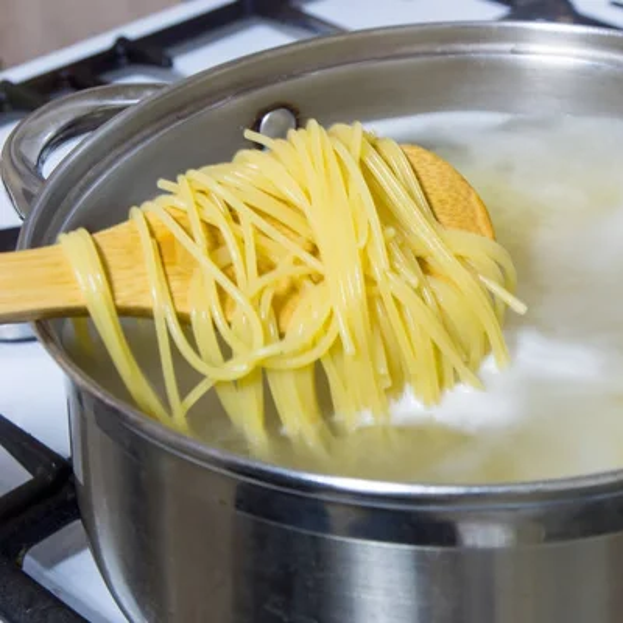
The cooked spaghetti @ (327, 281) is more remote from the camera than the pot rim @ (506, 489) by 13 centimeters.
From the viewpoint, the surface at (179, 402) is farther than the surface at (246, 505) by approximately 10 centimeters.
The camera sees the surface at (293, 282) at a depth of 59 centimeters.
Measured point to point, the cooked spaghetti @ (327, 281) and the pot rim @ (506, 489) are 15 centimeters apart.
